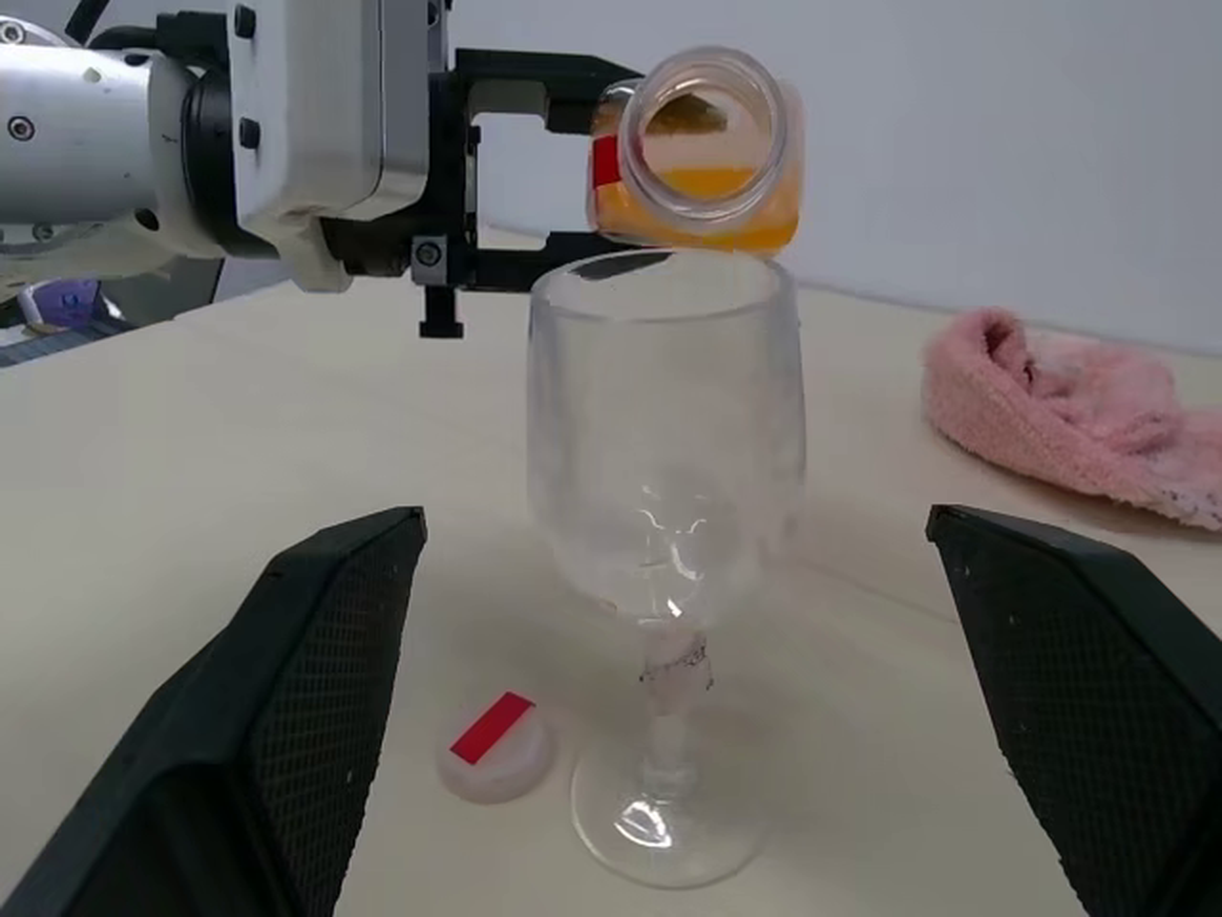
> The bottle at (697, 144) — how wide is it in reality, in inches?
1.9 inches
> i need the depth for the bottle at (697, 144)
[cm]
17.3 centimeters
